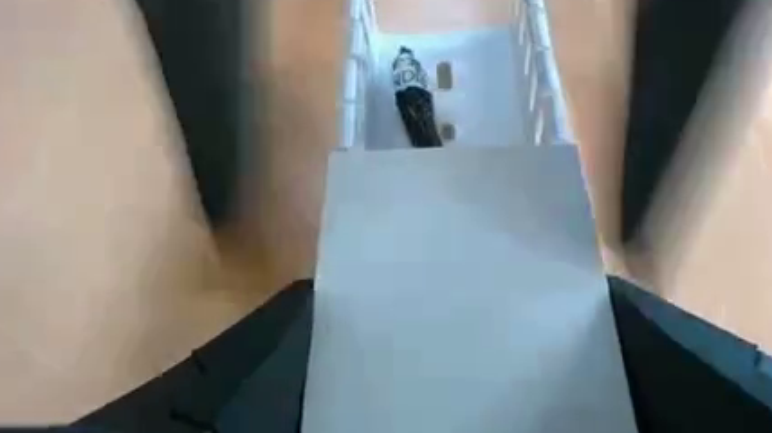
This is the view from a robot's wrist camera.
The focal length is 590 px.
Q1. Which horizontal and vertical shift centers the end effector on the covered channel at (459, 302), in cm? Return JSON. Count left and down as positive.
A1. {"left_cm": 0.4, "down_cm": -1.0}

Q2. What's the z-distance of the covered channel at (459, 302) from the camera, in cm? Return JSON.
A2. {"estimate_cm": 9.3}

